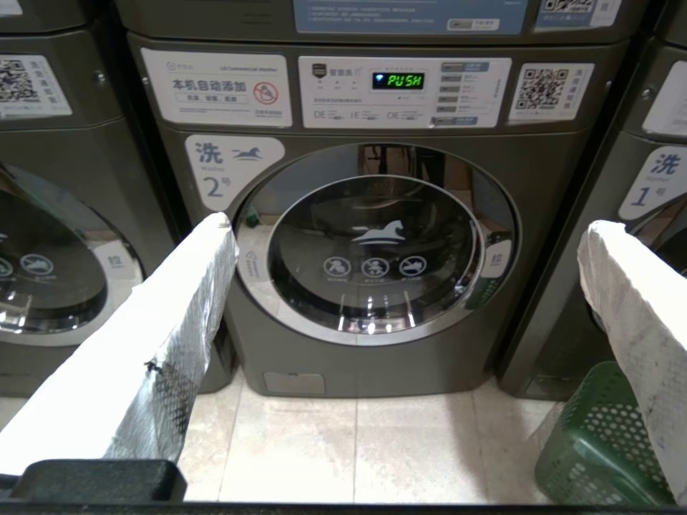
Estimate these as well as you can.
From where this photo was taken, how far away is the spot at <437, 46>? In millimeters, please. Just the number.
590

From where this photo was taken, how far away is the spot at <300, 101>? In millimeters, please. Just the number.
647

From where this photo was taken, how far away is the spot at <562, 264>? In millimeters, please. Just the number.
911

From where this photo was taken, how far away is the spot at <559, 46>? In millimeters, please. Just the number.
595

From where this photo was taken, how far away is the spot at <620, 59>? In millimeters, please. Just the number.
628

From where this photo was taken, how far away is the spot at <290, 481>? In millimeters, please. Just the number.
1158

